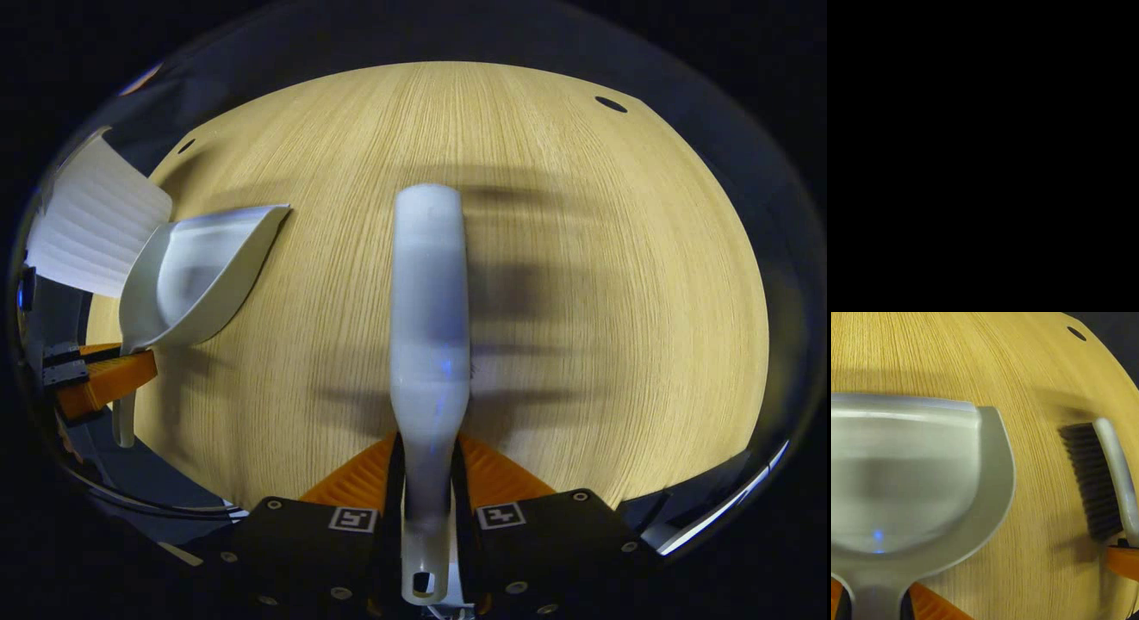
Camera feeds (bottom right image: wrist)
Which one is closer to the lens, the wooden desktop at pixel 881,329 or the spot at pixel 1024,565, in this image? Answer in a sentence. The spot at pixel 1024,565 is closer to the camera.
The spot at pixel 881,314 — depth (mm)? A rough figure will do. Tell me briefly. Estimated at 282 mm.
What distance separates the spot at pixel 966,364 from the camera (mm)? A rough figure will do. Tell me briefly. Roughly 296 mm from the viewpoint.
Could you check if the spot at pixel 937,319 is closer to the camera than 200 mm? no
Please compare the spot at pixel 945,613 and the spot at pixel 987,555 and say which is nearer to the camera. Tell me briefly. The spot at pixel 945,613, by the look of it.
